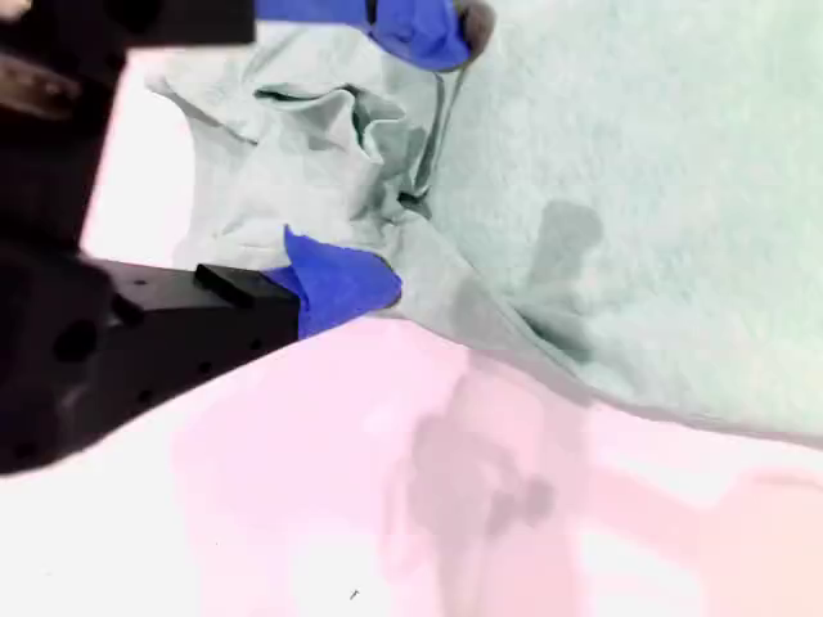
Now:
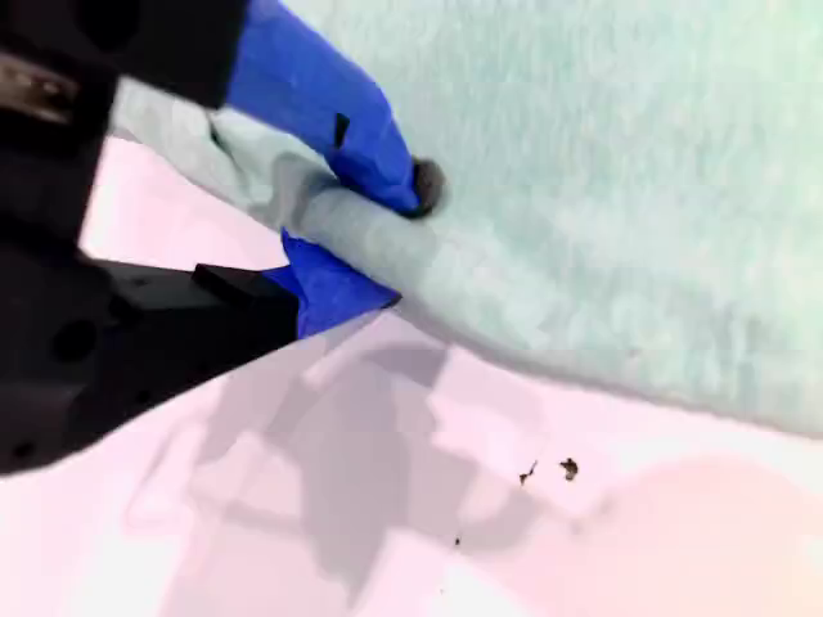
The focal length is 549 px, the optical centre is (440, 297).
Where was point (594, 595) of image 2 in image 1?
out of view
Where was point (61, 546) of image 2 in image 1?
out of view
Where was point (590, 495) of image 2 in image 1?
out of view
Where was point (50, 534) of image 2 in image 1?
out of view
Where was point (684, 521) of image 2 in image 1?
out of view
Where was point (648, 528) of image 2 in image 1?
out of view
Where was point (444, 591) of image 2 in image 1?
out of view
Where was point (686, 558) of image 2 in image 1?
out of view
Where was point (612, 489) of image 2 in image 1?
out of view
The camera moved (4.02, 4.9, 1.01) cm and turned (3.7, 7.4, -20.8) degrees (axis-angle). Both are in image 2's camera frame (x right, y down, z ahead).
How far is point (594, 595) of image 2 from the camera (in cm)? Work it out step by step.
In image 1: out of view, so can't triangulate
Depth ≈ 9.9 cm
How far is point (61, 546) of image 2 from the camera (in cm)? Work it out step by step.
In image 1: out of view, so can't triangulate
Depth ≈ 16.1 cm
